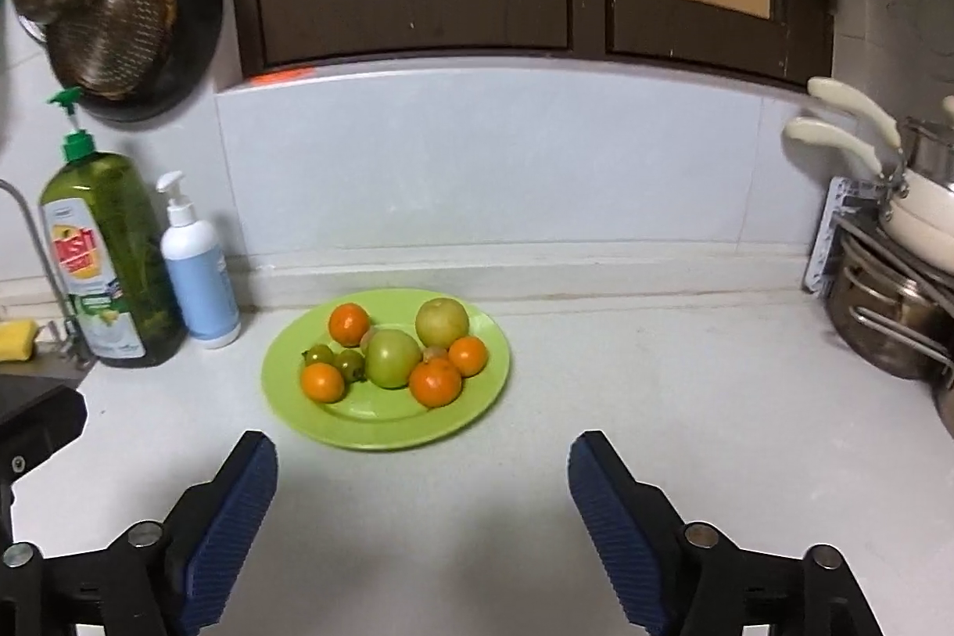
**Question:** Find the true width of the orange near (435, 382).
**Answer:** Roughly 4.0 cm.

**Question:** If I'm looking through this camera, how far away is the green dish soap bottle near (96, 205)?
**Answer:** Roughly 35.8 cm.

